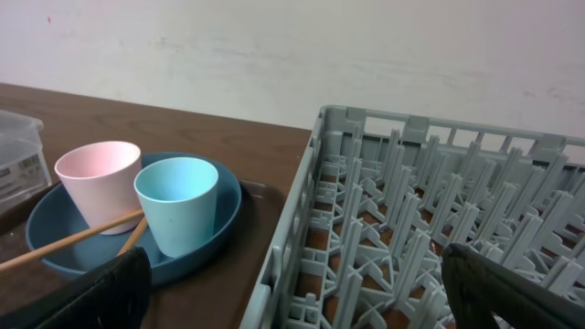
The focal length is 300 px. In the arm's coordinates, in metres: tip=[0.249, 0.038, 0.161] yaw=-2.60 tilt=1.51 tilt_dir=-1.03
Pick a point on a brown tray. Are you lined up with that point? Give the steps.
Brown tray: at (202, 301)
Going straight down, the gripper lands: below the image
Error right in the image ~ -0.073 m
Error up in the image ~ 0.111 m
Image right, in the arm's axes = (cos(yaw), sin(yaw)) = (cos(-2.60), sin(-2.60)) = (-0.857, -0.516)
Image up, in the arm's axes = (-sin(yaw), cos(yaw)) = (0.516, -0.857)
Move = error right * image right + error up * image up = -0.073 * (-0.857, -0.516) + 0.111 * (0.516, -0.857) = (0.120, -0.057) m
New position = tip + move = (0.249, 0.038) + (0.120, -0.057) = (0.369, -0.019) m
Distance to move = sqrt(0.120**2 + (-0.057)**2) = 0.133 m
Lined up (within 0.02 m)? 0.133 >= 0.02, so no
